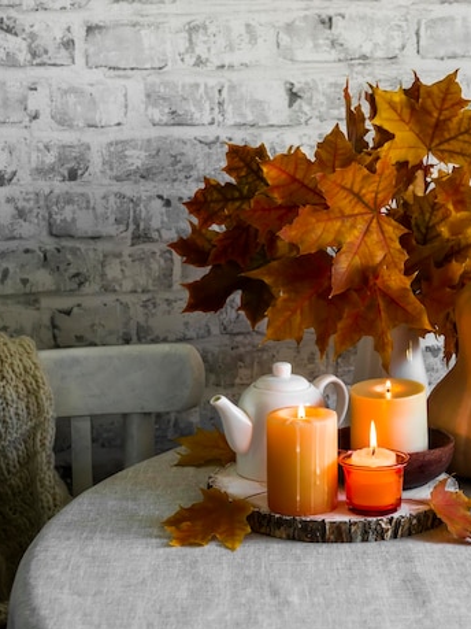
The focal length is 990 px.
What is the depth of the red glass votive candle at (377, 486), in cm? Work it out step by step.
Edge pixels: (338, 459), (407, 459)
Actual size ≈ 7.2 cm
Size in pixels = 407 - 338 = 69 px
Depth = focal length × actual size / size in pixels = 990 × 7.2 / 69 = 103.3 cm
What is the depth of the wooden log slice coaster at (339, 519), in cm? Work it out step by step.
Edge pixels: (207, 485), (427, 499)
Actual size ≈ 22.8 cm
Size in pixels = √((427 - 207)² + (499 - 485)²) = 220 px
Depth = focal length × actual size / size in pixels = 990 × 22.8 / 220 = 102.6 cm
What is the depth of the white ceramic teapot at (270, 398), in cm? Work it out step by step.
Edge pixels: (228, 445), (343, 381)
Actual size ≈ 14.9 cm
Size in pixels = √((343 - 228)² + (445 - 381)²) = 132 px
Depth = focal length × actual size / size in pixels = 990 × 14.9 / 132 = 111.8 cm
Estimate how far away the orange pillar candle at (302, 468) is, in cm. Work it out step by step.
Edge pixels: (302, 406), (302, 517)
Actual size ≈ 11.6 cm
Size in pixels = 517 - 406 = 111 px
Depth = focal length × actual size / size in pixels = 990 × 11.6 / 111 = 103.5 cm
